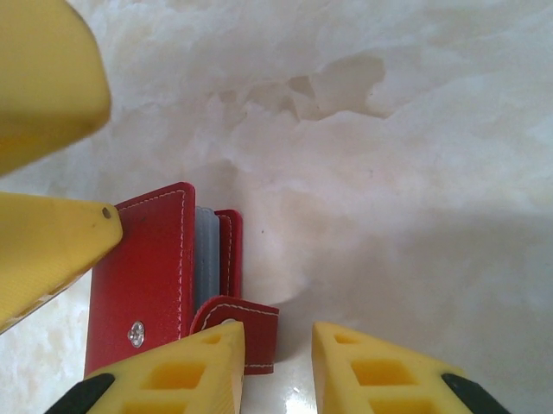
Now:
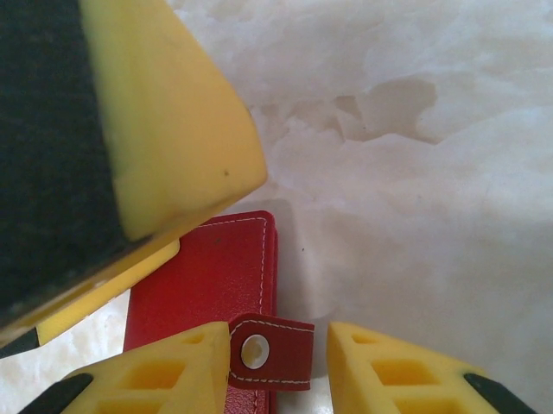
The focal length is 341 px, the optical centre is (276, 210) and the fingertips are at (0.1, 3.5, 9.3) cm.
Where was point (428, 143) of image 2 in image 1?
[378, 118]
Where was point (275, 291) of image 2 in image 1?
[241, 275]
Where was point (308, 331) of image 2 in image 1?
[273, 315]
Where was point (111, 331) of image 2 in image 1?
[83, 326]
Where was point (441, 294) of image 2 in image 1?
[394, 268]
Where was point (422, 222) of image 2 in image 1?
[375, 196]
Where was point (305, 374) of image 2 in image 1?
[270, 358]
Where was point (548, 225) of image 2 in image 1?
[492, 190]
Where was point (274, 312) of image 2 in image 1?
[241, 295]
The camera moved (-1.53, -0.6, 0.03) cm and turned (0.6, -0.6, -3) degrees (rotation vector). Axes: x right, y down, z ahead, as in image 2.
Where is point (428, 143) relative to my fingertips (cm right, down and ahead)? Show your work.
In image 1: (378, 118)
Lens distortion: small
With the camera's turn undone = (378, 118) rotated by (-0.6, 0.6, 3) degrees = (386, 127)
Disparity in x = 386 - 428 = -42 px
Pixels from centre = 386 - 276 = 110 px
Depth = (focal length * move right - pixels from centre * move ahead) / disparity = (341 * (-1.53) - 110 * 0.03) / (-42) = (-521.73 - 3.3) / (-42) = -525.03 / (-42) = 12.5 cm
Right of the camera = (x - centre x) * depth / focal length = (428 - 276) * 12.5 / 341 = 5.6 cm
Down from the camera = (y - centre y) * depth / focal length = (143 - 210) * 12.5 / 341 = -2.5 cm
From the fingertips = (right, down, depth) - fingertips = (5.6, -2.5, 12.5) - (0.1, 3.5, 9.3) = (5.5, -6.0, 3.2) cm
Between the fingers? no
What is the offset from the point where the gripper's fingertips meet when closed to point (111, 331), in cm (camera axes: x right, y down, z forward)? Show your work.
In image 1: (83, 326)
Lens distortion: small
With the camera's turn undone = (83, 326) rotated by (-0.6, 0.6, 3) degrees = (81, 319)
Disparity in x = 81 - 111 = -30 px
Pixels from centre = 81 - 276 = -195 px
Depth = (focal length * move right - pixels from centre * move ahead) / disparity = (341 * (-1.53) - (-195) * 0.03) / (-30) = (-521.73 - (-5.85)) / (-30) = -515.88 / (-30) = 17.2 cm
Right of the camera = (x - centre x) * depth / focal length = (111 - 276) * 17.2 / 341 = -8.3 cm
Down from the camera = (y - centre y) * depth / focal length = (331 - 210) * 17.2 / 341 = 6.1 cm
From the fingertips = (right, down, depth) - fingertips = (-8.3, 6.1, 17.2) - (0.1, 3.5, 9.3) = (-8.4, 2.6, 7.9) cm
Between the fingers? no
